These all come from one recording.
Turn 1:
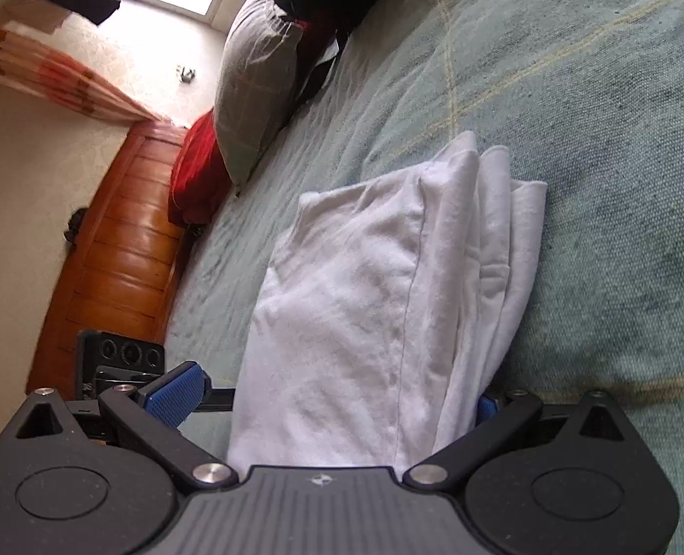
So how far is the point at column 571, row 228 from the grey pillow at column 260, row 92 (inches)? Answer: 26.9
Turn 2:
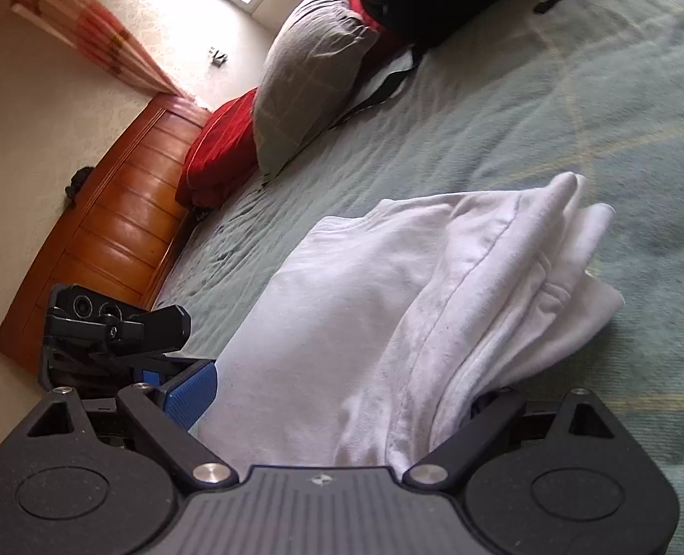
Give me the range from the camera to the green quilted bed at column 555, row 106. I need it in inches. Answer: 8.7
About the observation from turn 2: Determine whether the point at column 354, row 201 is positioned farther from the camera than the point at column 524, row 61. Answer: yes
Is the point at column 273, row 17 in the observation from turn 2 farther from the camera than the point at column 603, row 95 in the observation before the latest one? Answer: yes
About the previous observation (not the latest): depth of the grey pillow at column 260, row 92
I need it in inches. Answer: 25.5
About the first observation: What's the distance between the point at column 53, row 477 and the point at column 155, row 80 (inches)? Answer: 95.4
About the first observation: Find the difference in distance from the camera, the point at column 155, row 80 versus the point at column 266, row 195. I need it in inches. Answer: 49.7
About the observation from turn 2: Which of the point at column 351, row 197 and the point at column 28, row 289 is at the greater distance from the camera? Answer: point at column 28, row 289
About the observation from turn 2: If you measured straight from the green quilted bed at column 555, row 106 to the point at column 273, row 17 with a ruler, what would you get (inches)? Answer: 105.8
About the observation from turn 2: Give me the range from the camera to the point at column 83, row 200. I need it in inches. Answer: 49.1
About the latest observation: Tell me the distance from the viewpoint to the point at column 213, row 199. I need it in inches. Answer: 48.0
